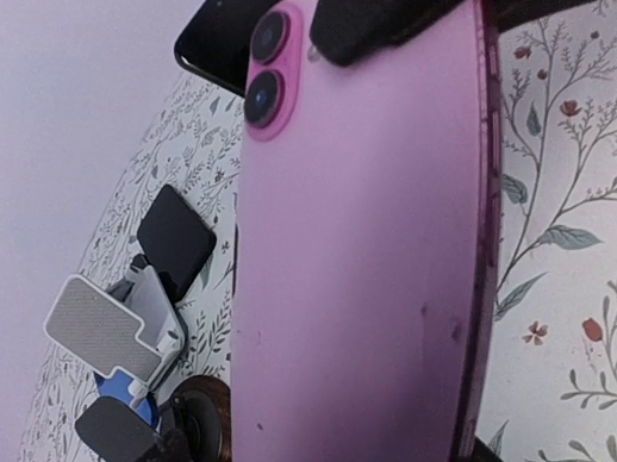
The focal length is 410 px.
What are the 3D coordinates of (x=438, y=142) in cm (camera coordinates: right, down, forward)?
(2.1, -1.5, 6.4)

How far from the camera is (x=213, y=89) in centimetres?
49.0

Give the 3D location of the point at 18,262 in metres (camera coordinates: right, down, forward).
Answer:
(-0.437, 0.043, 0.505)

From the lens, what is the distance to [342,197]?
0.262ft

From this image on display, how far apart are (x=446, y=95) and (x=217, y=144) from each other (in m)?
0.373

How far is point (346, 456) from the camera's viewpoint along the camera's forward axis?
7.5cm

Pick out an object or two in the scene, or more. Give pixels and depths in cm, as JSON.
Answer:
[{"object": "pink phone", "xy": [355, 266], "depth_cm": 7.6}]

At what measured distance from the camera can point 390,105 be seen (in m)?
0.071

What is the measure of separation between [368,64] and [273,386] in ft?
0.249

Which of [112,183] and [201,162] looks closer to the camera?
[201,162]

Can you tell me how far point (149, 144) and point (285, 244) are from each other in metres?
0.542

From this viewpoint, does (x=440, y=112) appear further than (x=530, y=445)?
No

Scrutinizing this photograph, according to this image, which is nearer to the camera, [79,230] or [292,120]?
[292,120]

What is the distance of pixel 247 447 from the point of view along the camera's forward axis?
0.103 m

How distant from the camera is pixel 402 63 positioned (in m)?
0.069

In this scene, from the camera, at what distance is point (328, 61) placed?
0.259 feet

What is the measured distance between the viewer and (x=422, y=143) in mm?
66

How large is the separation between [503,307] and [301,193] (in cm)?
12.7
